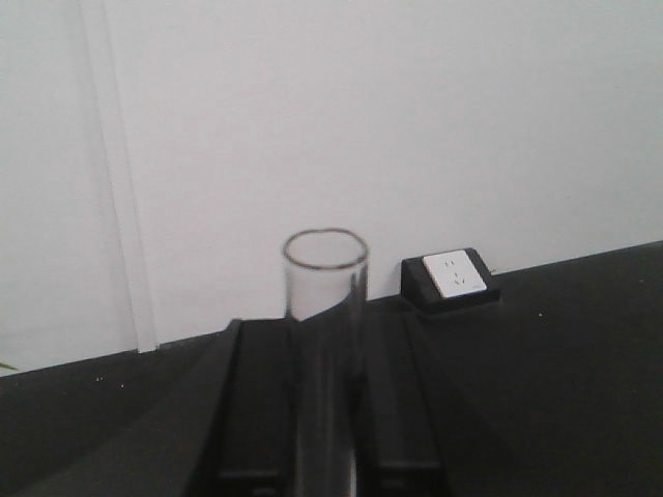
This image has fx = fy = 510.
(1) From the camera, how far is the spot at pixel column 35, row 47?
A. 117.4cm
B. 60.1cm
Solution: B.
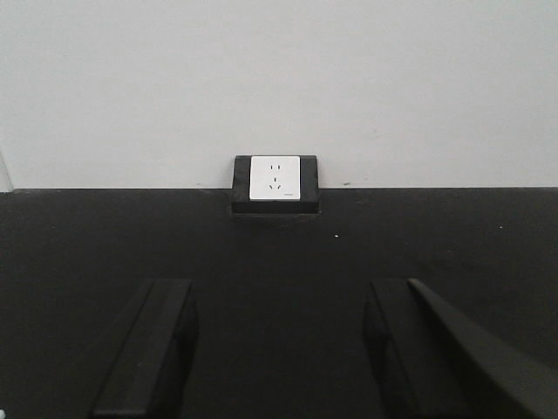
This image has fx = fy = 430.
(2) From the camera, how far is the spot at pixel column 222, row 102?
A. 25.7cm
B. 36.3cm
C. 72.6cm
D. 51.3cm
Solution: C.
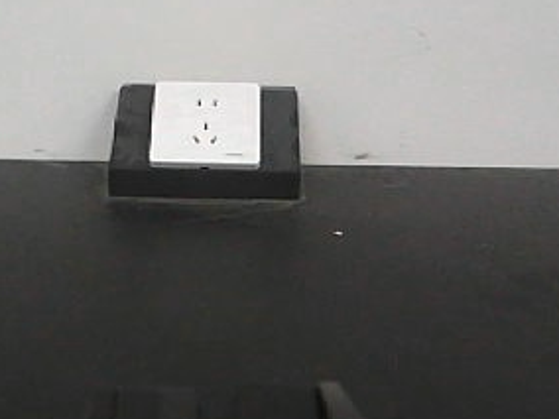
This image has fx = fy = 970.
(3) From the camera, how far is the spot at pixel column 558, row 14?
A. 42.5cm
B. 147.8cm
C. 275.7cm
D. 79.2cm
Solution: D.
